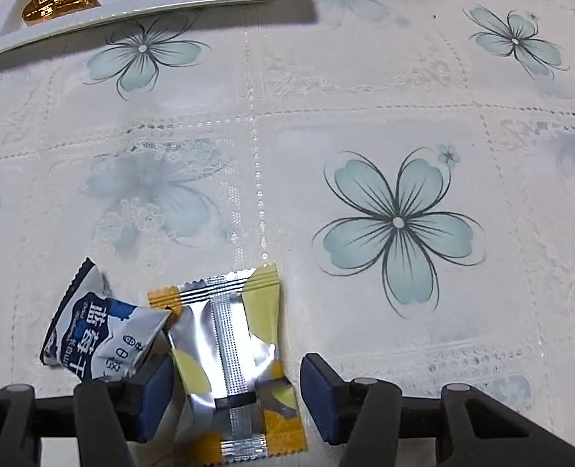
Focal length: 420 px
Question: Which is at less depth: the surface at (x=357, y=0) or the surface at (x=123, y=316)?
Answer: surface at (x=123, y=316)

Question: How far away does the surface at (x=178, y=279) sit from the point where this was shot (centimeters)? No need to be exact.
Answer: 18

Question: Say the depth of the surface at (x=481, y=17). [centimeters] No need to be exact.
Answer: 25

